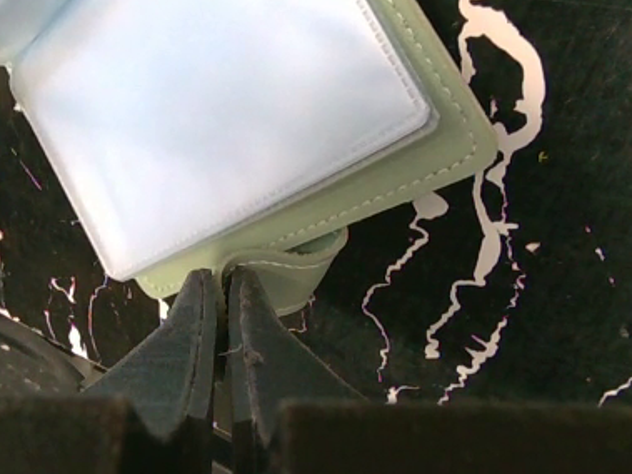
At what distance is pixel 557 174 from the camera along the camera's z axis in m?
0.128

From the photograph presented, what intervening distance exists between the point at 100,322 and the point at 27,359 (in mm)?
59

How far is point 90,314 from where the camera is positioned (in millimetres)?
205

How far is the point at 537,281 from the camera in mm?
140

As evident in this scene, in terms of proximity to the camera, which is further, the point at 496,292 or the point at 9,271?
the point at 9,271

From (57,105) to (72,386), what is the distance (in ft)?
0.410

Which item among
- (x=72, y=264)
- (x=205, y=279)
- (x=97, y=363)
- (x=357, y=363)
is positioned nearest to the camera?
(x=205, y=279)

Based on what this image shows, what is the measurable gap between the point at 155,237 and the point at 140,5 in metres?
0.052

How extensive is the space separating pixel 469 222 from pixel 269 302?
46 millimetres

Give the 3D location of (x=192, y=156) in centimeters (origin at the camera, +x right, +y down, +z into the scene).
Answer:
(-2.6, -1.7, 13.7)

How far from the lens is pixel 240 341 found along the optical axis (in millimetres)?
101

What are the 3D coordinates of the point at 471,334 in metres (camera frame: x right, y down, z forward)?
(0.034, 0.022, 0.153)

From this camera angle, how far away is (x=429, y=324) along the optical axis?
0.156 m

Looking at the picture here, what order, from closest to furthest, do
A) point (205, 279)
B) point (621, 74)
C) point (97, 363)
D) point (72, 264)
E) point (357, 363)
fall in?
point (621, 74) → point (205, 279) → point (357, 363) → point (72, 264) → point (97, 363)

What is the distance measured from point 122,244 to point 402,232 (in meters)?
0.067

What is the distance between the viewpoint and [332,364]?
174 mm

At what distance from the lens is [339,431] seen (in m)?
0.034

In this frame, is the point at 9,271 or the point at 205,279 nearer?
the point at 205,279

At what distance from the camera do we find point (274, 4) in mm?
117

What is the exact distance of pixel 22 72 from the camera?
15.4 centimetres

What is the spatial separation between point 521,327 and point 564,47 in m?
0.060

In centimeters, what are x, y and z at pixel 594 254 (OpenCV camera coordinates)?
(5.3, 0.3, 13.3)
